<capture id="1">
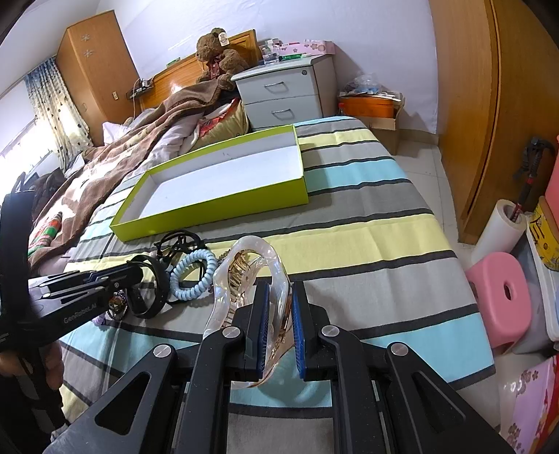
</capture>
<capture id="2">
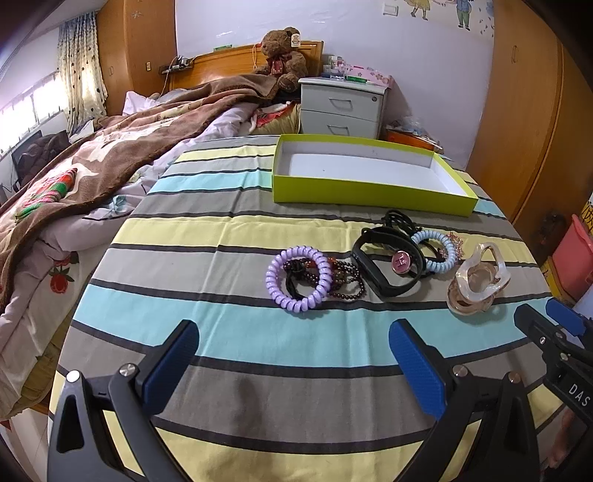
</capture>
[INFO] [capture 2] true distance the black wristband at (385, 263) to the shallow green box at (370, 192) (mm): 87
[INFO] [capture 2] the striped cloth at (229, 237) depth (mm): 214
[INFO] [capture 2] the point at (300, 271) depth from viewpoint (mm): 176
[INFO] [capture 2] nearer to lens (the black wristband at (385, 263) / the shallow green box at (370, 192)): black wristband
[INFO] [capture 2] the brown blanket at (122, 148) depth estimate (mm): 537
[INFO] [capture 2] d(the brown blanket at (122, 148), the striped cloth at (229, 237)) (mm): 690
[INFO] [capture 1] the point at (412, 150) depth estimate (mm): 1109
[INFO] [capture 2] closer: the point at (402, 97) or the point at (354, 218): point at (354, 218)
